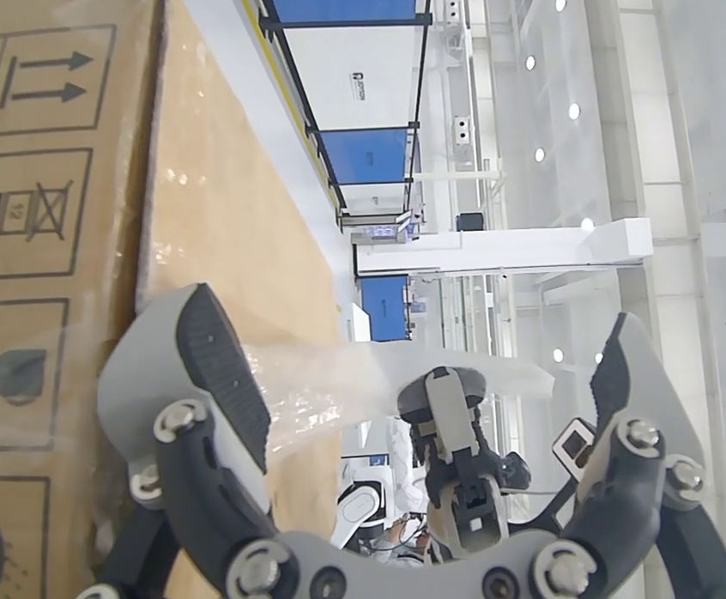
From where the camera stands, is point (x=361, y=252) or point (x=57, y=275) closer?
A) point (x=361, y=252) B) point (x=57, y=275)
B
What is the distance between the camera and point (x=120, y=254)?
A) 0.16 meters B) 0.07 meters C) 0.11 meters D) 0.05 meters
C
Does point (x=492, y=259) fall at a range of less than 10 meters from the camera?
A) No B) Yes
B
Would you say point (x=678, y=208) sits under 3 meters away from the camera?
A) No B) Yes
A
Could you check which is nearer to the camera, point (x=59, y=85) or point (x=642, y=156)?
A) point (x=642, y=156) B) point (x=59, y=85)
B
